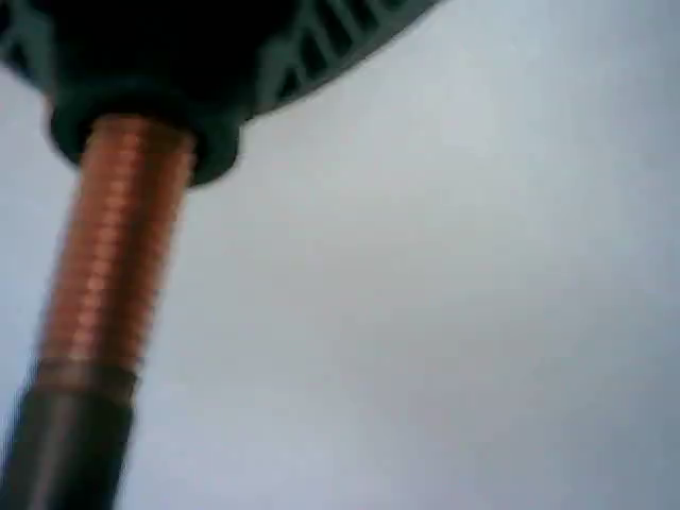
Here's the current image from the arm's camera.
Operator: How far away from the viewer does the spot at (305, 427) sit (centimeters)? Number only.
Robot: 22
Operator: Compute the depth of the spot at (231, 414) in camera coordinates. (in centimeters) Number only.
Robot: 22
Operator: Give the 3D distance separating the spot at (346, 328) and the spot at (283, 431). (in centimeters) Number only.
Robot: 6
